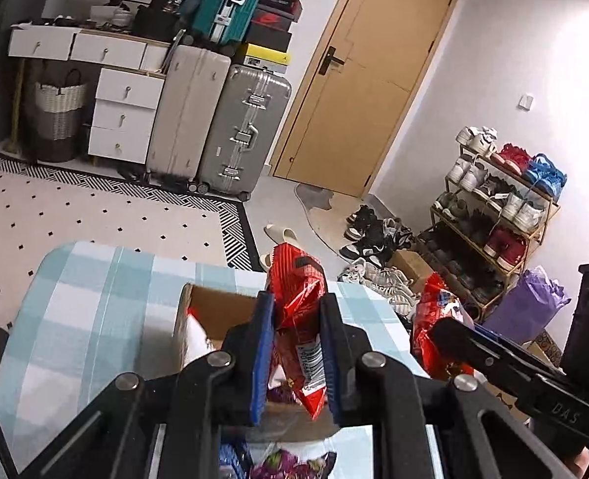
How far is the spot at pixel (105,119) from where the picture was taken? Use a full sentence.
Seen from the camera, the spot at pixel (105,119) lies at a depth of 125.4 centimetres.
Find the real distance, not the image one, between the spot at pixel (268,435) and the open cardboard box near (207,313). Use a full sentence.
The spot at pixel (268,435) and the open cardboard box near (207,313) sit about 18.0 centimetres from each other.
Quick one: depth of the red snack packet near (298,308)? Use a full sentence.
The distance from the camera to the red snack packet near (298,308) comes out to 11.5 centimetres.
